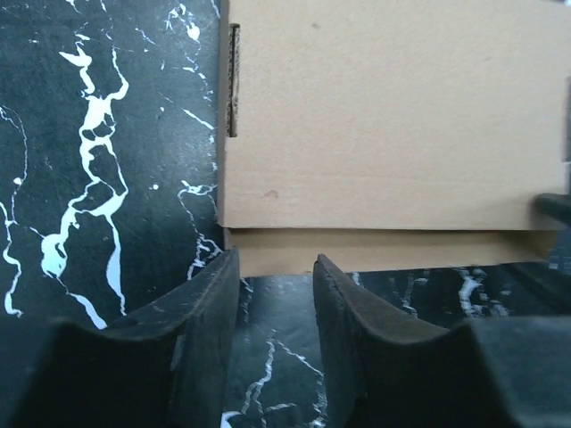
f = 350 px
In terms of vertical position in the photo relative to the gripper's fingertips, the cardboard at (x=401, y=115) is further up.
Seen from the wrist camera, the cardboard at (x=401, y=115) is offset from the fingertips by 6.2 centimetres to the right.
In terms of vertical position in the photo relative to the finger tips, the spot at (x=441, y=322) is further down.
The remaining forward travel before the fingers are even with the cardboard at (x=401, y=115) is 6.8 centimetres.
